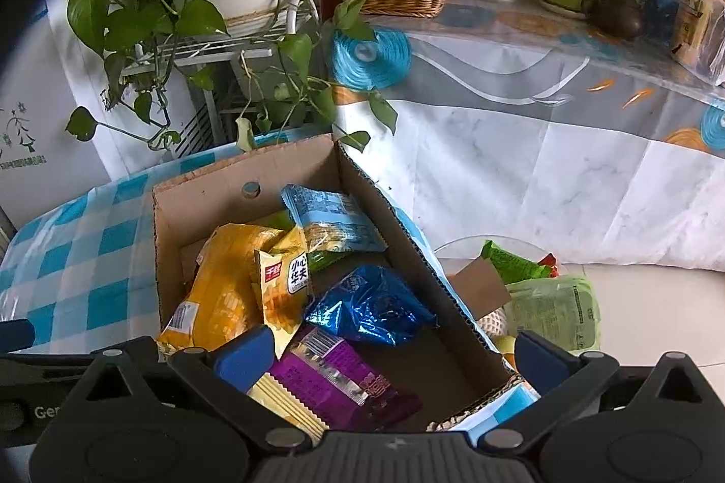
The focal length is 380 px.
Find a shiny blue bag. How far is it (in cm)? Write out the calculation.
Location: (371, 305)
Edges: (337, 282), (395, 345)
Span in the image = √((395 - 337)² + (345 - 282)²) = 86 px
Actual span ≈ 5.6 cm
Depth = focal length × actual span / span in the image = 380 × 5.6 / 86 = 24.7 cm
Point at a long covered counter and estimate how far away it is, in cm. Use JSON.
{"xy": [585, 96], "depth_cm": 45.5}
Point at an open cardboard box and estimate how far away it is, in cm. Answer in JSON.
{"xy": [204, 188], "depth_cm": 32.6}
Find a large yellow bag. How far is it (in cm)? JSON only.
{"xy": [219, 284], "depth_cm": 21.2}
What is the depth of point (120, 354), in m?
0.073
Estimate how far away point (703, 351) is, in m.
0.561
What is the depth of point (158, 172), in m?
0.474
